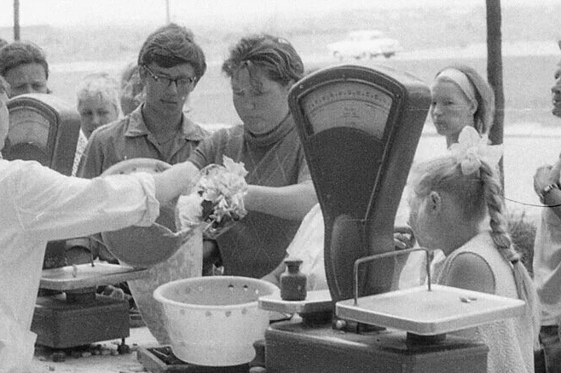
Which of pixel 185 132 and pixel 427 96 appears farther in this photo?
pixel 185 132

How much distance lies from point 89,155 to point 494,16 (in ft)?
14.7

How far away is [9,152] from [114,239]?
0.71 meters

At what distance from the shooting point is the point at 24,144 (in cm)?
345

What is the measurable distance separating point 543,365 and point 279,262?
58.7 inches

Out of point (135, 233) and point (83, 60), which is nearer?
point (135, 233)

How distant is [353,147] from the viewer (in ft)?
7.93

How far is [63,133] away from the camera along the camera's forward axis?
11.1 feet

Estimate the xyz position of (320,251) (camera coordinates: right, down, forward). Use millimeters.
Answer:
(105, 171, 3126)

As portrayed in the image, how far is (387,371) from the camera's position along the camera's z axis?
2.16m

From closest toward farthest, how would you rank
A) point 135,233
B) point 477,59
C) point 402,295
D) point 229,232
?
point 402,295
point 135,233
point 229,232
point 477,59

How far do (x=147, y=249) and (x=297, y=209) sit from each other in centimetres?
40

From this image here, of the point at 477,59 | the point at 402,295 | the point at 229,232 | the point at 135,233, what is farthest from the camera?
the point at 477,59

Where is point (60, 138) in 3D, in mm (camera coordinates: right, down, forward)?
(-634, -139, 3385)

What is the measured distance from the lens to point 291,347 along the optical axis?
2351 mm

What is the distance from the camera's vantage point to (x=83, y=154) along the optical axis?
4.21 m

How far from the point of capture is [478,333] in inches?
108

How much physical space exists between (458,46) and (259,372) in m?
53.4

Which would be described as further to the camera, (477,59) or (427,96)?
(477,59)

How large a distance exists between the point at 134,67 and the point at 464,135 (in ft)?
10.2

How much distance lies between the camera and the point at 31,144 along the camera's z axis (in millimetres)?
3431

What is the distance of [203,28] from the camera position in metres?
64.6

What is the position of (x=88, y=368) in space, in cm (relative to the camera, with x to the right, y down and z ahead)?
(-48, 46, 296)
